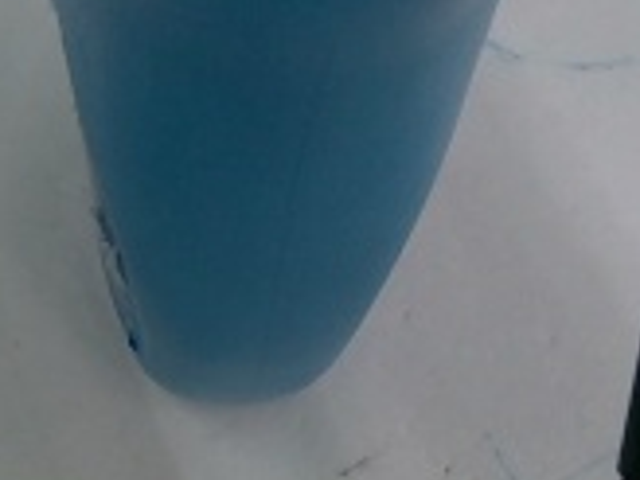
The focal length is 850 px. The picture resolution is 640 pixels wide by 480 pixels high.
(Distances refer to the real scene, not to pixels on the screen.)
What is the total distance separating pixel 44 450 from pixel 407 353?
0.08 metres

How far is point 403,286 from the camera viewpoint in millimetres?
190

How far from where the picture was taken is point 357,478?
17.4 centimetres

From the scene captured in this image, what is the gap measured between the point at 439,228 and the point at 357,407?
4.5cm

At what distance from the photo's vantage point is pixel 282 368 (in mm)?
145

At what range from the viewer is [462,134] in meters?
0.21

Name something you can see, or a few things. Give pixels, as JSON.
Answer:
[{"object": "blue bottle", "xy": [271, 138]}]

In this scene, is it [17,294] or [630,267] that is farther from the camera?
[630,267]

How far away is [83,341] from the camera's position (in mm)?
176

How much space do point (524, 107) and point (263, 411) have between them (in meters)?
0.10

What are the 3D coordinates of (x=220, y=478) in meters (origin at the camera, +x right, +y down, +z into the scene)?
(-0.020, 0.048, 0.170)

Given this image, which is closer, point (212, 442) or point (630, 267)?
point (212, 442)

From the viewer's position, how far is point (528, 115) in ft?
0.69

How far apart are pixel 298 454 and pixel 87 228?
0.220ft

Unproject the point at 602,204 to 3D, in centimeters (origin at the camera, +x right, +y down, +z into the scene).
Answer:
(6.1, -0.8, 20.4)

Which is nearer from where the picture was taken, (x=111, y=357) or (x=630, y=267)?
(x=111, y=357)

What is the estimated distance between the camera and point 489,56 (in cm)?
21.5

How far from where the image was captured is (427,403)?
18.2 cm
